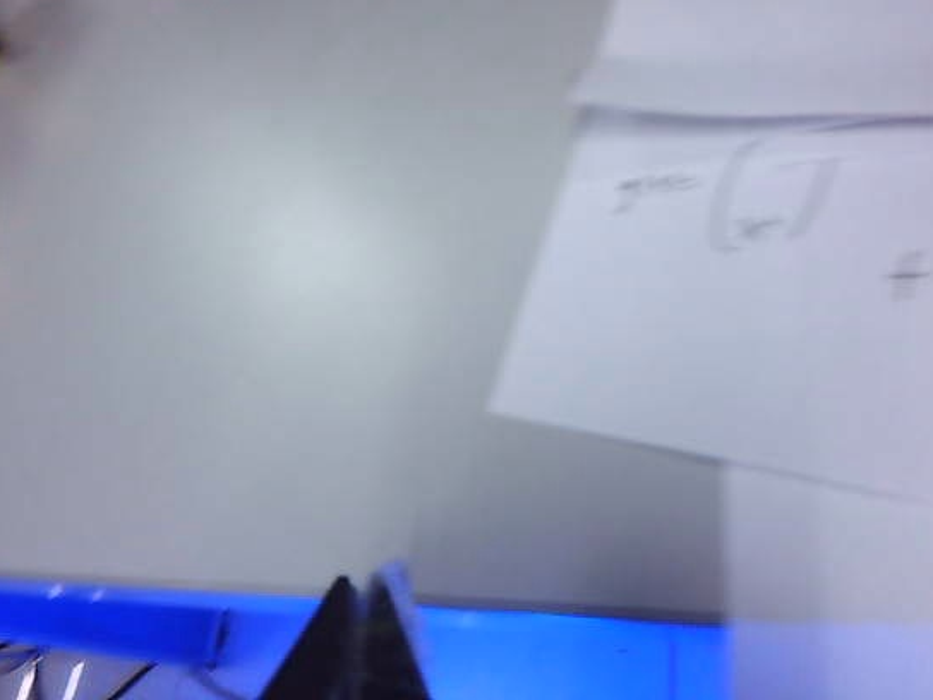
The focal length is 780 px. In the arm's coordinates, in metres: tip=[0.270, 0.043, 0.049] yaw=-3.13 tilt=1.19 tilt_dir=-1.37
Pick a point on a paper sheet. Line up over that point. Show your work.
Paper sheet: at (782, 218)
Spot straight below the gripper: (481, 645)
Gap right in the image ≈ 0.059 m
Gap up in the image ≈ 0.065 m
Image right, in the arm's axes = (cos(yaw), sin(yaw)) = (cos(-3.13), sin(-3.13)) = (-1.000, -0.012)
Image up, in the arm's axes = (-sin(yaw), cos(yaw)) = (0.012, -1.000)
Move = gap right * image right + gap up * image up = 0.059 * (-1.000, -0.012) + 0.065 * (0.012, -1.000) = (-0.058, -0.066) m
New position = tip + move = (0.270, 0.043) + (-0.058, -0.066) = (0.212, -0.023) m
Distance to move = sqrt((-0.058)^2 + (-0.066)^2) = 0.088 m
Already lined up (within 0.02 m)? 0.088 >= 0.02, so no
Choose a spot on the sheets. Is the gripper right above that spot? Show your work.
Sheets: at (782, 253)
Spot straight below the gripper: (481, 645)
Gap right in the image ≈ 0.058 m
Gap up in the image ≈ 0.058 m
Image right, in the arm's axes = (cos(yaw), sin(yaw)) = (cos(-3.13), sin(-3.13)) = (-1.000, -0.012)
Image up, in the arm's axes = (-sin(yaw), cos(yaw)) = (0.012, -1.000)
Move = gap right * image right + gap up * image up = 0.058 * (-1.000, -0.012) + 0.058 * (0.012, -1.000) = (-0.057, -0.059) m
New position = tip + move = (0.270, 0.043) + (-0.057, -0.059) = (0.213, -0.016) m
Distance to move = sqrt((-0.057)^2 + (-0.059)^2) = 0.082 m
Lined up (within 0.02 m)? 0.082 >= 0.02, so no
